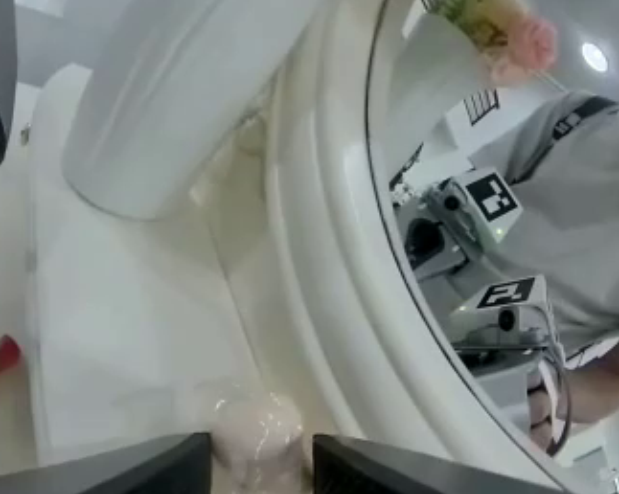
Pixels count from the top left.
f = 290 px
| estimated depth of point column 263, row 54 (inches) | 5.4 |
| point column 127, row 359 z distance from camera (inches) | 4.3 |
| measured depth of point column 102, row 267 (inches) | 5.1 |
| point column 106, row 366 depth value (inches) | 3.9 |
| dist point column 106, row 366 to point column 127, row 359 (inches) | 0.4 |
